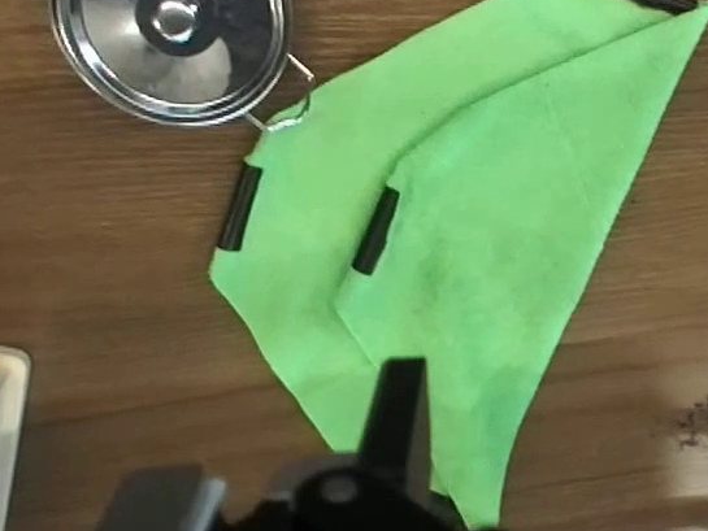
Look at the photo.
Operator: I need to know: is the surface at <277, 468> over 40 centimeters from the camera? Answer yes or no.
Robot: yes
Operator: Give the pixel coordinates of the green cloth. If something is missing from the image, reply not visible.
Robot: <504, 231>
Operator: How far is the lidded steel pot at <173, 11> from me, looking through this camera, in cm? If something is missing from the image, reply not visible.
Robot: 44.3 centimeters
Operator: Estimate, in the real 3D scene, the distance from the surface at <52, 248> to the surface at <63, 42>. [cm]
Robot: 11.4 centimeters
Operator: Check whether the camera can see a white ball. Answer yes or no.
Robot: no
